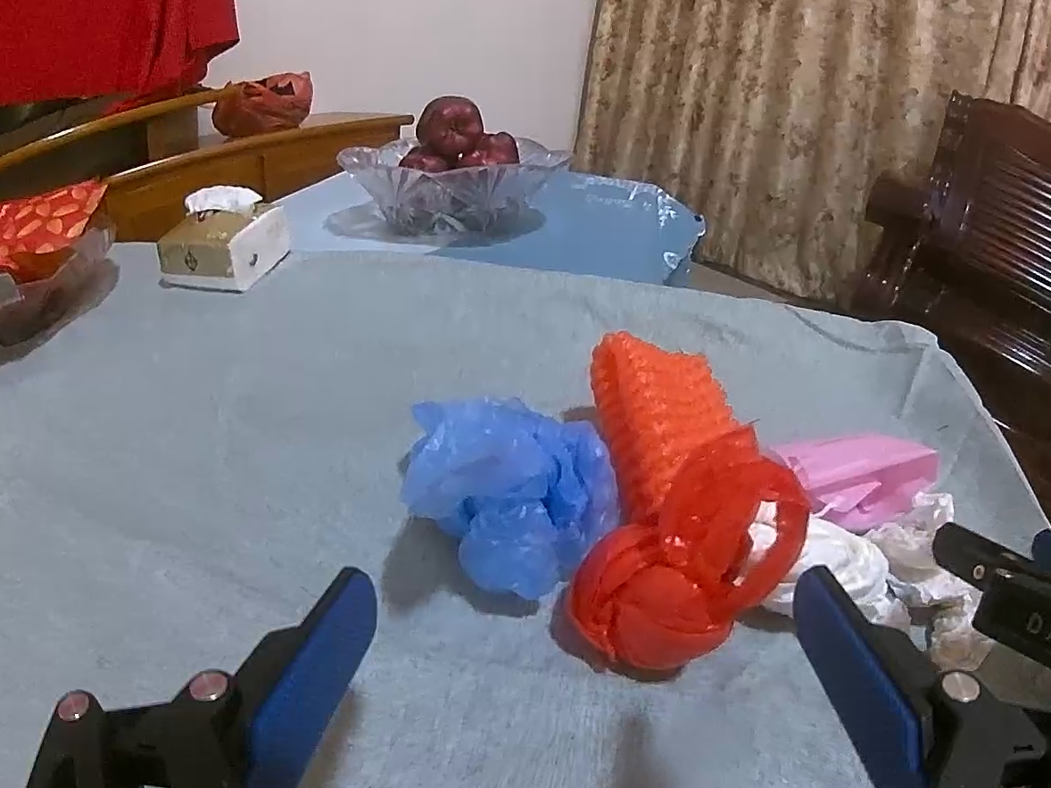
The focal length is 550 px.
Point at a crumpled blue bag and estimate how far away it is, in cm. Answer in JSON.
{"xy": [507, 495], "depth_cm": 18.1}
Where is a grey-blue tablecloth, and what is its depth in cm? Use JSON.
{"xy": [136, 513], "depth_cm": 19.6}
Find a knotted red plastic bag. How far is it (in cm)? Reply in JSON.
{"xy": [676, 576], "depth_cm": 15.6}
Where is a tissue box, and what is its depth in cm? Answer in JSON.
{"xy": [226, 250], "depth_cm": 37.3}
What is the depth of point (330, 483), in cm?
23.4
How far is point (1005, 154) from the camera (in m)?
1.163
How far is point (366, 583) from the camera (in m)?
0.108
